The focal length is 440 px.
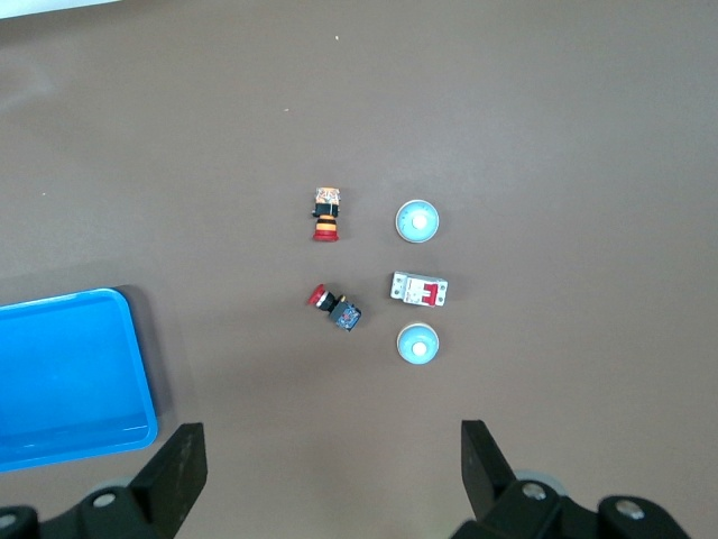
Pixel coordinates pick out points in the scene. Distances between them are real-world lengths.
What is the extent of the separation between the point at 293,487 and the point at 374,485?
0.440 feet

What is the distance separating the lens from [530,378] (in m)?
0.681

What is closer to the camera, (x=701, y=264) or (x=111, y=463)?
(x=701, y=264)

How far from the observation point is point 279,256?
67.5 cm

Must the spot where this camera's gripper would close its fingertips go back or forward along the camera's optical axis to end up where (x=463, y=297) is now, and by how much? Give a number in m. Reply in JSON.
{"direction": "forward", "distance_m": 0.507}

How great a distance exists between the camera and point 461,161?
0.649 metres

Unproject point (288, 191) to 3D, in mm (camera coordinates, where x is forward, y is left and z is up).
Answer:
(664, 111, 122)

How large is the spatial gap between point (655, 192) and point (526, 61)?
27.4cm

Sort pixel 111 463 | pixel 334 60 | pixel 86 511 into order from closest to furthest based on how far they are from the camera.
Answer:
pixel 86 511, pixel 334 60, pixel 111 463

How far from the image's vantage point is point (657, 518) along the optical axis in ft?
0.303

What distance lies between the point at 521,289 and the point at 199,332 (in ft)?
1.676

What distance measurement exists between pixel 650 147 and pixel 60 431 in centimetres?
103.8

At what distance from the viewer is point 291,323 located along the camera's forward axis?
686mm

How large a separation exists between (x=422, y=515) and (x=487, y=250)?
44.8cm

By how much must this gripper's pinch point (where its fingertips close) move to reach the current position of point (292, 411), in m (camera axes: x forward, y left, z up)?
(0.538, 0.101, -0.167)

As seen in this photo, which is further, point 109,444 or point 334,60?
point 109,444

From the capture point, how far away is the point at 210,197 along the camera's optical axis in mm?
669

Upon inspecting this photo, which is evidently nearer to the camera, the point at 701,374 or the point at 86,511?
the point at 86,511

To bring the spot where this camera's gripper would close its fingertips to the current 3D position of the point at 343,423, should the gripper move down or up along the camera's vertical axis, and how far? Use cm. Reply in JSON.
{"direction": "down", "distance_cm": 18.7}

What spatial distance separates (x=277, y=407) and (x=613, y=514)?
65.8 centimetres

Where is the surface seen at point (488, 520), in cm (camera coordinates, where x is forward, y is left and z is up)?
(9.3, -2.8, -5.4)

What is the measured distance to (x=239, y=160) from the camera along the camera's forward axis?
2.169ft

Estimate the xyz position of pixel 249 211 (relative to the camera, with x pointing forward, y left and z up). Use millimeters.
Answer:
(669, 172, 92)

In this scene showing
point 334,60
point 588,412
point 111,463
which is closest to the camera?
point 334,60

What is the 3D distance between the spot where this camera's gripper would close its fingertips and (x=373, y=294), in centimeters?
51.4

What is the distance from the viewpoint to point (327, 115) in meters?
0.649

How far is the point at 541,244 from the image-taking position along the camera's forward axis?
65.8cm
